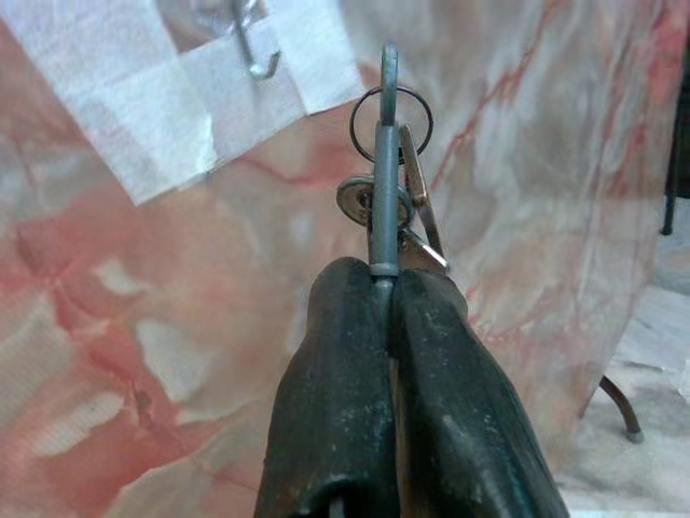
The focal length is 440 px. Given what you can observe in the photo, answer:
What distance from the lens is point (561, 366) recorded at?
0.494m

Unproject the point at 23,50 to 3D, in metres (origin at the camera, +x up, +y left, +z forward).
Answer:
(0.051, 0.078, 0.105)

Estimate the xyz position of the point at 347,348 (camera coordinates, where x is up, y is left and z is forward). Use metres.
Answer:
(-0.013, 0.000, 0.067)

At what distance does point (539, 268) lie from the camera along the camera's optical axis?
0.373 metres

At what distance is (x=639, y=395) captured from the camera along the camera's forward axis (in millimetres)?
911

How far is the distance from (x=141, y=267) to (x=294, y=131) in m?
0.072

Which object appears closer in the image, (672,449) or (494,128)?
(494,128)

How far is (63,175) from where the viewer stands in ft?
0.384

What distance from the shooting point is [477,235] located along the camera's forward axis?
28.0 cm

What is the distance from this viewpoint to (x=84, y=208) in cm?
12.2

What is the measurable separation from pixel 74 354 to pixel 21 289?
0.082ft

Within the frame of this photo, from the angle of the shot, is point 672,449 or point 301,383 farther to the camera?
point 672,449

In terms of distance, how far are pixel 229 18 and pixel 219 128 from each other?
0.033m

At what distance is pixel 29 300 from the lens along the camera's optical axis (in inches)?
4.66

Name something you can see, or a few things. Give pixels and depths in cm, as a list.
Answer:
- small silver hook [256,69]: 14.5 cm

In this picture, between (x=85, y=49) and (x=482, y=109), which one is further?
(x=482, y=109)

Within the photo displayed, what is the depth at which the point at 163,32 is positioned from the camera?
124mm

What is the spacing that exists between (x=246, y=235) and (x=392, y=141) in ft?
0.249
